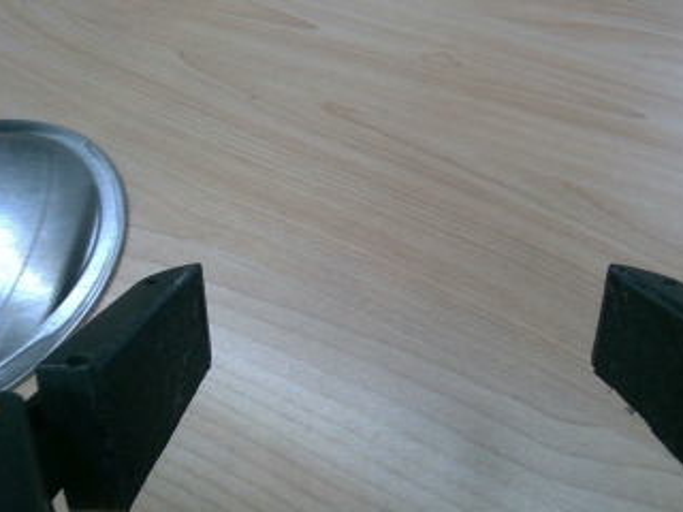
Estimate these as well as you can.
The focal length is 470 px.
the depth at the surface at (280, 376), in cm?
16.0
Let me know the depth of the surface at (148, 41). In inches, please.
10.2
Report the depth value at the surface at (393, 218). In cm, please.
19.0
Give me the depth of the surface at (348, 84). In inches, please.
9.2
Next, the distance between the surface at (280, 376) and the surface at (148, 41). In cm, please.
20.7
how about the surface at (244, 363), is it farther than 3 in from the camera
yep
